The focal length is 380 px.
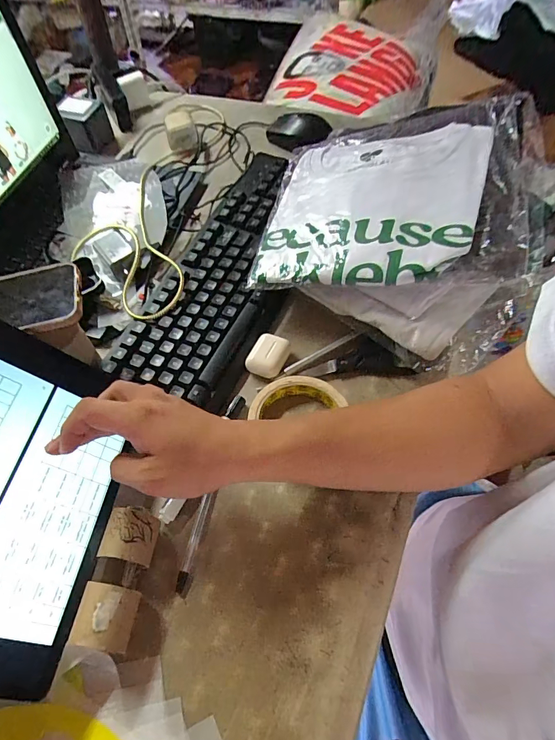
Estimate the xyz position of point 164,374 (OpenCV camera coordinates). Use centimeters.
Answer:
(-11.8, 0.8, 38.5)

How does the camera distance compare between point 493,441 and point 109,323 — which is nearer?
point 493,441

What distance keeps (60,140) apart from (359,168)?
45.6 centimetres

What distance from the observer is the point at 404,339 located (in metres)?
0.396

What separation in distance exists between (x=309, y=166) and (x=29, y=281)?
1.149 feet

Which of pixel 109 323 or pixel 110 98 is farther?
pixel 110 98

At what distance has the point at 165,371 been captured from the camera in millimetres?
387

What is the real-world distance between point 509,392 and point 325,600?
0.698 feet

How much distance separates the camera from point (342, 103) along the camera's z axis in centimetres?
87.1

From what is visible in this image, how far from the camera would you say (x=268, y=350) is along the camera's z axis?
408 mm

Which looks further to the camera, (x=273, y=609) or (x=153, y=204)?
(x=153, y=204)

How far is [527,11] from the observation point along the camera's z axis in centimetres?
195.8

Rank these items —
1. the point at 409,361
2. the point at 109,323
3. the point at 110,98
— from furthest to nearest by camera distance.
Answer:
the point at 110,98 > the point at 109,323 > the point at 409,361

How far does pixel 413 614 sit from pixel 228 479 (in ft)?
0.982

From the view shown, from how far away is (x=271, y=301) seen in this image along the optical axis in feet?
1.471

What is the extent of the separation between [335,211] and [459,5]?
224.7cm

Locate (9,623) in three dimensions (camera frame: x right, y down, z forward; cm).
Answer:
(-17.9, 16.9, 20.9)

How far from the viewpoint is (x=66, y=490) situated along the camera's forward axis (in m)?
0.271

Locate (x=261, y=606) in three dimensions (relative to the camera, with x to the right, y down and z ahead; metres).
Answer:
(-0.013, 0.190, 0.276)

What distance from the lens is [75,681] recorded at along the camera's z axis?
0.237 m

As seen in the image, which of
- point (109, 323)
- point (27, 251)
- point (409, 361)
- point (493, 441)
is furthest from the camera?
point (27, 251)

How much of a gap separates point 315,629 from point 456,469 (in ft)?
0.536

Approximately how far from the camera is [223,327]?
0.422 m
